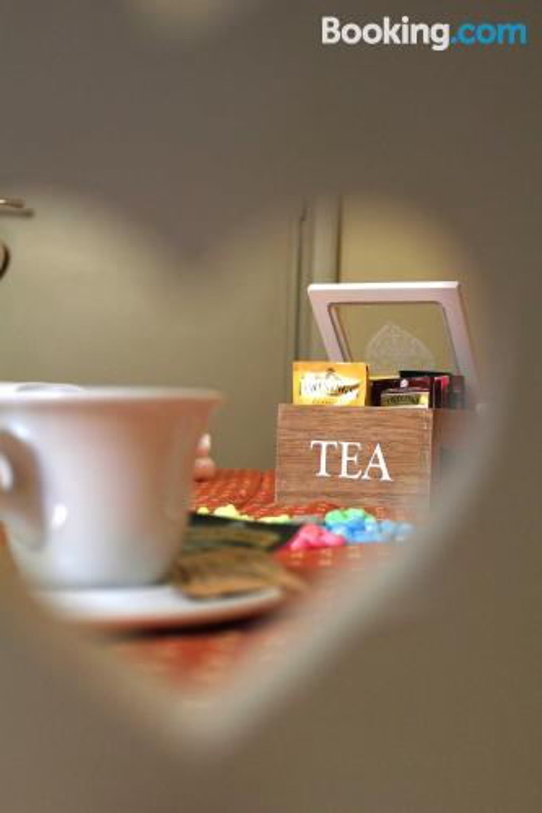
Of the biscuit packet near (231,573) and point (396,691), the more distant from the viewpoint is point (396,691).
The z-distance from the camera to the yellow tea packet near (331,382) is 1.363 metres.
Between the wooden tea box near (368,454) and the white saucer near (153,607), the object deeper in the scene is the wooden tea box.
In this image, the depth of point (186,51) is roughly 1.021 metres.
